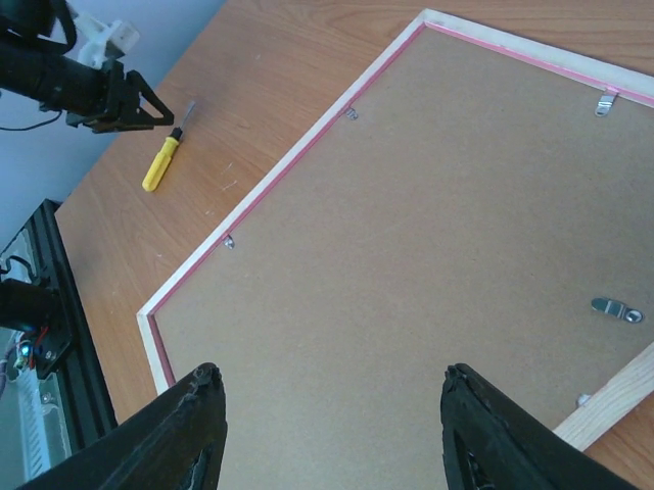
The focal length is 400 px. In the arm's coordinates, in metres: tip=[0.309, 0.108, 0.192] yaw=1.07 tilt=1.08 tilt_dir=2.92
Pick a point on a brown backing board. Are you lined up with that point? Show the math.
Brown backing board: pixel (453, 227)
Where the gripper would land if lowered straight down: (480, 435)
Error right in the image ≈ 0.007 m (measured in the arm's xy plane; from this camera angle, the point appears left of the landing spot)
Error up in the image ≈ 0.139 m
Image right, in the arm's axes = (cos(yaw), sin(yaw)) = (cos(1.07), sin(1.07)) = (0.480, 0.877)
Image up, in the arm's axes = (-sin(yaw), cos(yaw)) = (-0.877, 0.480)
Move = error right · image right + error up · image up = 0.007 · (0.480, 0.877) + 0.139 · (-0.877, 0.480) = (-0.119, 0.073) m
Target = tip + move = (0.309, 0.108) + (-0.119, 0.073) = (0.190, 0.181) m
Length of the move = √((-0.119)² + 0.073²) = 0.140 m
Lined up (within 0.02 m)? 0.140 ≥ 0.02, so no
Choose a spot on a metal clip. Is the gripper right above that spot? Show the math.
Metal clip: pixel (607, 99)
Where the gripper would land if lowered straight down: (480, 435)
Error right in the image ≈ 0.126 m
Error up in the image ≈ 0.205 m
Image right, in the arm's axes = (cos(yaw), sin(yaw)) = (cos(1.07), sin(1.07)) = (0.480, 0.877)
Image up, in the arm's axes = (-sin(yaw), cos(yaw)) = (-0.877, 0.480)
Move = error right · image right + error up · image up = 0.126 · (0.480, 0.877) + 0.205 · (-0.877, 0.480) = (-0.119, 0.209) m
Target = tip + move = (0.309, 0.108) + (-0.119, 0.209) = (0.190, 0.317) m
Length of the move = √((-0.119)² + 0.209²) = 0.241 m
Lined up (within 0.02 m)? 0.241 ≥ 0.02, so no
